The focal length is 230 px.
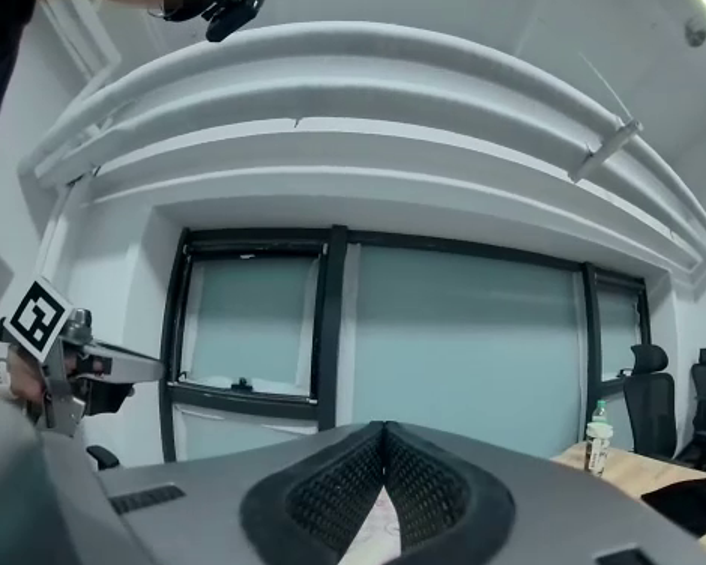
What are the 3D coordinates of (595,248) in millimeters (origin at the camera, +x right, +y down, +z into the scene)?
(1457, -264, 925)

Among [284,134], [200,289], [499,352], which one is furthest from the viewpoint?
[200,289]

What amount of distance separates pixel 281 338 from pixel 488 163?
131.1 cm

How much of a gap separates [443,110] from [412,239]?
64.1 cm

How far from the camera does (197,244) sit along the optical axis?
1.198m

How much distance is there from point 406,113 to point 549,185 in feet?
2.711

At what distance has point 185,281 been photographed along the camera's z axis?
1167 mm

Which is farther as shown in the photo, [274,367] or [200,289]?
[200,289]

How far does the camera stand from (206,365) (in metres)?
1.098

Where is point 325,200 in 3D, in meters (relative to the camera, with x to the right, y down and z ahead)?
(-0.122, -0.347, 0.959)

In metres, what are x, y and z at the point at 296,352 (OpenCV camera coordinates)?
(-0.289, 0.344, 1.106)

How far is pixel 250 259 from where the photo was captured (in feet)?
3.974

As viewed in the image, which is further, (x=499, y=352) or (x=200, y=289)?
(x=200, y=289)

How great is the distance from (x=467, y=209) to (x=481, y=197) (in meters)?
0.116

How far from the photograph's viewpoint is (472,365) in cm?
104.6

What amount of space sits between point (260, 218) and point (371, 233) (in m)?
0.571

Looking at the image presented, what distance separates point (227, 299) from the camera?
1184mm

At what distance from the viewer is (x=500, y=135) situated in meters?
0.703

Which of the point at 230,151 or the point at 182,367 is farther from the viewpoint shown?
the point at 182,367

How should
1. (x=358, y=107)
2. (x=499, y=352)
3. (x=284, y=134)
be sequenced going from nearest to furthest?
(x=358, y=107) → (x=284, y=134) → (x=499, y=352)

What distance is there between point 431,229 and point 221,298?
1.172m

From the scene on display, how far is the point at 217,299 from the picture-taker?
1.186 meters

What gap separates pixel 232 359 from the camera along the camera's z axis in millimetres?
1103
